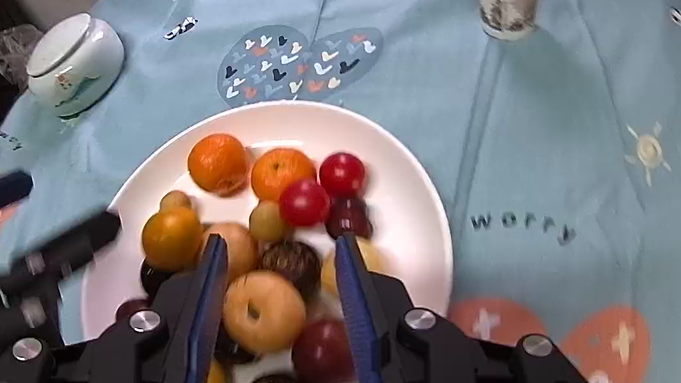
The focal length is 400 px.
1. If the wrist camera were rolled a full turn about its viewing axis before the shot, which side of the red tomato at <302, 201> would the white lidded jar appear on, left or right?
left
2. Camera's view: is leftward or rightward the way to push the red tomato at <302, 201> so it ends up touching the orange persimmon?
leftward
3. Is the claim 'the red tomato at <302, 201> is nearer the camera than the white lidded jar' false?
no
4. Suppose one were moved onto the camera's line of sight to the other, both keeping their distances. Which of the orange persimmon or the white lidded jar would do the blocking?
the orange persimmon
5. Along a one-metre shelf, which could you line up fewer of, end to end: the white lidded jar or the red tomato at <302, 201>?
the white lidded jar
